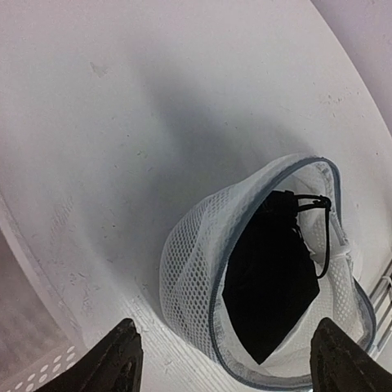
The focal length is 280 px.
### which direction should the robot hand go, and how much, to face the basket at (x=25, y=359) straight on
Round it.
Go 0.17 meters to the left and 0.10 meters down.

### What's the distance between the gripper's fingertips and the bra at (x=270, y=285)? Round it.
0.12 meters from the fingertips.

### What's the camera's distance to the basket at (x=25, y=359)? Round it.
I'd estimate 0.16 meters.

